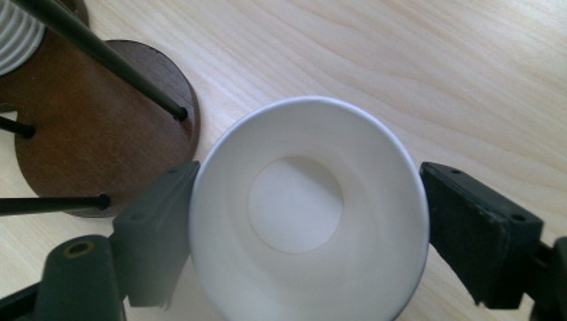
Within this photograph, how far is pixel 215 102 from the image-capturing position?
17.7 cm

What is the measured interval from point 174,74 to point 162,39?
1.42 inches

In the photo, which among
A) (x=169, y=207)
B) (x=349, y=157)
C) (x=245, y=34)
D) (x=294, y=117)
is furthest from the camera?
(x=245, y=34)

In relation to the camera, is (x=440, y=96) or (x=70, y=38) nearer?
(x=70, y=38)

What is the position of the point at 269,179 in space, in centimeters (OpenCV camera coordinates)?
(-0.8, 1.1, 16.3)

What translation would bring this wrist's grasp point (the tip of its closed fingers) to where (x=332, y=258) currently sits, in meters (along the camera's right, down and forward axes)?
(0.013, 0.036, 0.014)

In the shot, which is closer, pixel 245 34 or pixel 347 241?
pixel 347 241

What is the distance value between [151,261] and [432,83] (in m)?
0.17

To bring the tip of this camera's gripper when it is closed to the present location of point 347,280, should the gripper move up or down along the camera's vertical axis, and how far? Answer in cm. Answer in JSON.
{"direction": "down", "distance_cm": 3.3}

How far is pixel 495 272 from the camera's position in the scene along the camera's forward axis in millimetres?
65

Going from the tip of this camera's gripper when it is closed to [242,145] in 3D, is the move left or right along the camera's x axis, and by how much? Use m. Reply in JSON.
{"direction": "left", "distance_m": 0.022}

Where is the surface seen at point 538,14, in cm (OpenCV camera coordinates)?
(15.7, -9.0, 17.8)

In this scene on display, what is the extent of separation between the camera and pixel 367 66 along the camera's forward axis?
0.18 meters

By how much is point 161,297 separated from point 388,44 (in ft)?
0.58

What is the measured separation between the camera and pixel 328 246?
14.6 centimetres

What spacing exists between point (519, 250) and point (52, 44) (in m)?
0.24

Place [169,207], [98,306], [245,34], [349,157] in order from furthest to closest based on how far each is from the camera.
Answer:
1. [245,34]
2. [349,157]
3. [169,207]
4. [98,306]

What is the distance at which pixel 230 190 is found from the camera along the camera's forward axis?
0.12 meters

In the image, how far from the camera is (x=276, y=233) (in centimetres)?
15.9

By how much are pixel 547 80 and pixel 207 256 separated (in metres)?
0.21

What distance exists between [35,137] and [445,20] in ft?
0.84

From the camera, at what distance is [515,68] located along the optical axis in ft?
0.57

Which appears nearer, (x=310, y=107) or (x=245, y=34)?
(x=310, y=107)

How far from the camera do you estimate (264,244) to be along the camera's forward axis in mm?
155

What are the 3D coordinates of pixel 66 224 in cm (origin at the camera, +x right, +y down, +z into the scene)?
(-12.7, 3.7, 16.9)

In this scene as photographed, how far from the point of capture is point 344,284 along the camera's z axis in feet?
0.31

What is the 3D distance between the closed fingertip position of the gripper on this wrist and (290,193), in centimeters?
5.1
